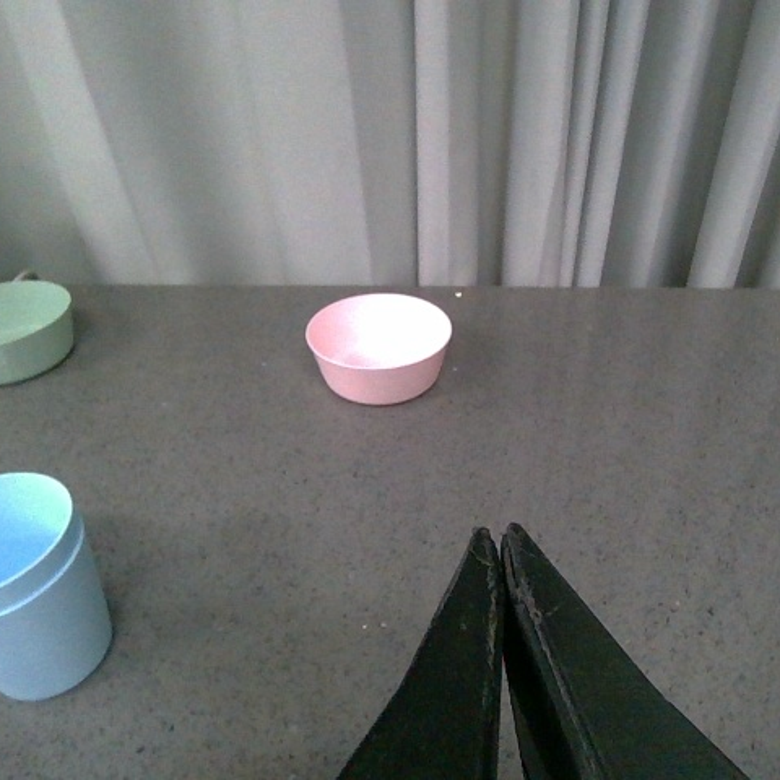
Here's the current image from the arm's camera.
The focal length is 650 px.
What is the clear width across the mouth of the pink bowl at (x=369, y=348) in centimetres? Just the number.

12.1

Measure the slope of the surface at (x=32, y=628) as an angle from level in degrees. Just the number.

83

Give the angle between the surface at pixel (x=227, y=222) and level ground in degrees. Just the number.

86

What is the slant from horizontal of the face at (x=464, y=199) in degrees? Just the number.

87

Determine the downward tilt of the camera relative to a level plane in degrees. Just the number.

35

